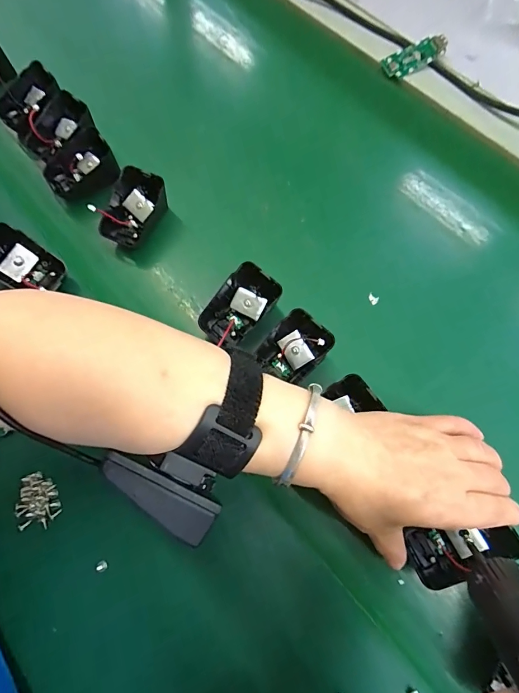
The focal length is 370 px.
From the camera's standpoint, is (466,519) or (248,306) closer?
(466,519)

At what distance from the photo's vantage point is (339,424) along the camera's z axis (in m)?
0.21

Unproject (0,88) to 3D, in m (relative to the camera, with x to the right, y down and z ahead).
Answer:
(-0.279, -0.278, 0.404)

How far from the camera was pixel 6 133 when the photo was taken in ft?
1.38

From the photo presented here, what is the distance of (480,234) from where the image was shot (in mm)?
444

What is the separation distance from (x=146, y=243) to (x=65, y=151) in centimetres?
12.4

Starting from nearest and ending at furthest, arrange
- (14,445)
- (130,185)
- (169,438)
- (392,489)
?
1. (169,438)
2. (392,489)
3. (14,445)
4. (130,185)

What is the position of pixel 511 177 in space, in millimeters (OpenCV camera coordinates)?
(261, -175, 388)

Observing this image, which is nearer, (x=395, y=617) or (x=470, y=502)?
(x=470, y=502)

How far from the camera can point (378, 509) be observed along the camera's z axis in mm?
215

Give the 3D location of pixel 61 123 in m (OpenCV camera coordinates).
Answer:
(-0.203, -0.229, 0.384)

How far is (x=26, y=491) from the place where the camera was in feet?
0.95

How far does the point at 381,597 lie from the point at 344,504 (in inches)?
4.25

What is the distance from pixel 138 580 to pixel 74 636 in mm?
54

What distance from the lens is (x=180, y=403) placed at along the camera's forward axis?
18.2 cm

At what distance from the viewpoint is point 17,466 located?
0.32 meters

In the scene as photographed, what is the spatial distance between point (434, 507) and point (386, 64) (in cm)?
46.4

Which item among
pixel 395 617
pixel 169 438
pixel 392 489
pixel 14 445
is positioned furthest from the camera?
pixel 14 445

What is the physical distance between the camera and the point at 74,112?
0.38m

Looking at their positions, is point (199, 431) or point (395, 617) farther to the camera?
point (395, 617)

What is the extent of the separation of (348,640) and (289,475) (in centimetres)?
14.9

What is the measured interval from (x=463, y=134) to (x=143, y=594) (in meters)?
0.51

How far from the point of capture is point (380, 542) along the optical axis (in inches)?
9.68
